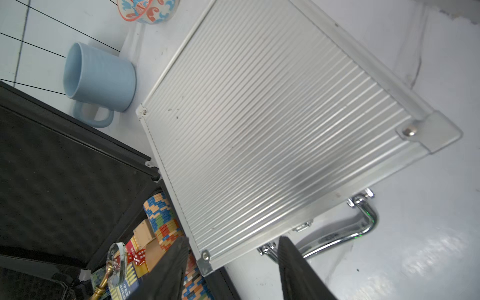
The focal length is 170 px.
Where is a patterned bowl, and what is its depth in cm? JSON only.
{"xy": [149, 11], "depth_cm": 25.1}
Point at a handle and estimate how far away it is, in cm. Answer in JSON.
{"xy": [104, 125], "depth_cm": 34.6}
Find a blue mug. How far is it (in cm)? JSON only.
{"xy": [99, 75], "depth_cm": 28.7}
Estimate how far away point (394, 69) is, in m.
0.15
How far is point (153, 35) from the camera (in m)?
0.32
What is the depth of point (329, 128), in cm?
11.8
